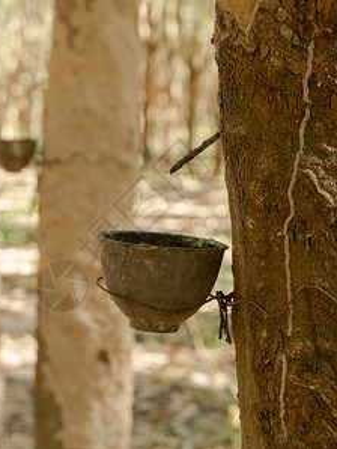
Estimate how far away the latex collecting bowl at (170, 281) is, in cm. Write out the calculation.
Endpoints: (96, 281), (215, 281)
Physical span ≈ 24.0 cm
Apparent span = 215 - 96 = 119 px
Focal length ≈ 690 px
Depth = focal length · physical span / apparent span = 690 · 24.0 / 119 = 139.2 cm
